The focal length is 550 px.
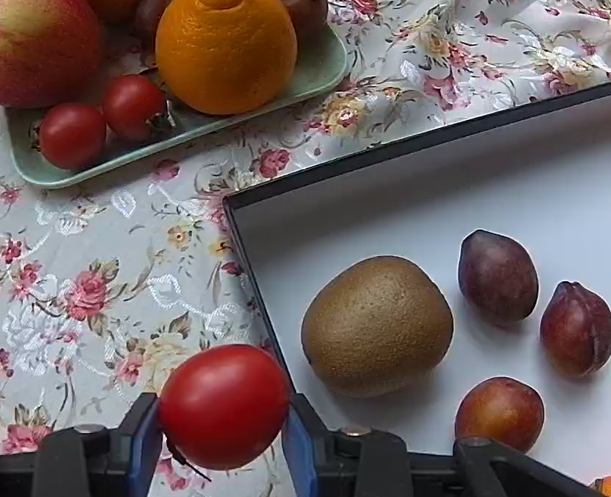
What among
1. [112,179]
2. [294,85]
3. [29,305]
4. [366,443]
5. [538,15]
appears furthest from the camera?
[538,15]

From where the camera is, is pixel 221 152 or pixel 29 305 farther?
pixel 221 152

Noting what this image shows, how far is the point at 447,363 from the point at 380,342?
56 millimetres

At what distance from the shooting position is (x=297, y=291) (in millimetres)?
241

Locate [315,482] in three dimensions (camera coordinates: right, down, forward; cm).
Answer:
(0.3, 4.2, 9.2)

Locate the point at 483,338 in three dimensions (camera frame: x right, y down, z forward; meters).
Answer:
(0.082, 0.040, 0.239)

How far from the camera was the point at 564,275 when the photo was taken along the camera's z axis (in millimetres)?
252

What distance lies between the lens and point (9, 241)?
24.6cm

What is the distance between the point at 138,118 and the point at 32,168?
6.3 cm

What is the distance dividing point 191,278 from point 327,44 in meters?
0.152

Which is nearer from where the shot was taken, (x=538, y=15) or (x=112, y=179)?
(x=112, y=179)

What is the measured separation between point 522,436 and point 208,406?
0.139m

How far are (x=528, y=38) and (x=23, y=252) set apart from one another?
32.2cm

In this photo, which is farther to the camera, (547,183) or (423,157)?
(547,183)

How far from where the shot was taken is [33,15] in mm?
215

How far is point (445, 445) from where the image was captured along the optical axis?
8.69 inches

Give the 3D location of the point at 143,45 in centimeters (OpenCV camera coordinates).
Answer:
(-9.2, -12.1, 29.7)

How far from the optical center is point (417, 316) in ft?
0.645

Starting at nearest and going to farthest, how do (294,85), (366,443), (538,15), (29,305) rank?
1. (366,443)
2. (29,305)
3. (294,85)
4. (538,15)

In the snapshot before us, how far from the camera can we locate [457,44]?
0.305 meters

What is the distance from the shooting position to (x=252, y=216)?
0.761 ft

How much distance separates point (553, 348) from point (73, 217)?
234 mm

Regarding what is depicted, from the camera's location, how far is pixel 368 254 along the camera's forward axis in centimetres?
24.9
